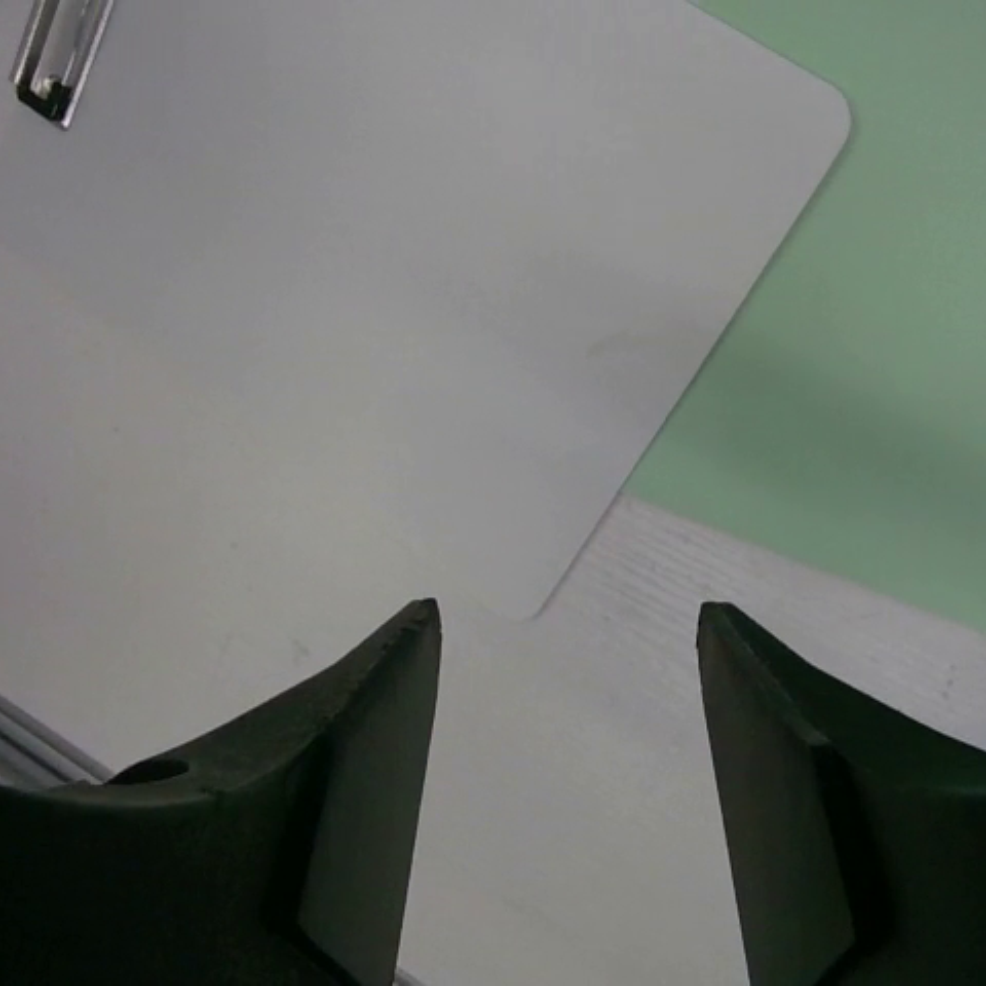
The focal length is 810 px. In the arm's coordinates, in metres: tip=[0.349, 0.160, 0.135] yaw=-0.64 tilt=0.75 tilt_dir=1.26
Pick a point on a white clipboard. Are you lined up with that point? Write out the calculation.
White clipboard: at (321, 309)
Where the gripper would land if it went straight down: (687, 509)
Offset right in the picture ≈ -0.145 m
Offset up in the picture ≈ 0.074 m
Picture right, in the arm's axes = (cos(yaw), sin(yaw)) = (cos(-0.64), sin(-0.64)) = (0.802, -0.597)
Picture up, in the arm's axes = (-sin(yaw), cos(yaw)) = (0.597, 0.802)
Move = offset right × picture right + offset up × picture up = -0.145 × (0.802, -0.597) + 0.074 × (0.597, 0.802) = (-0.072, 0.146) m
Goal = tip + move = (0.349, 0.160) + (-0.072, 0.146) = (0.277, 0.306) m
Distance to move = √((-0.072)² + 0.146²) = 0.163 m
Lined up (within 0.02 m)? 0.163 ≥ 0.02, so no
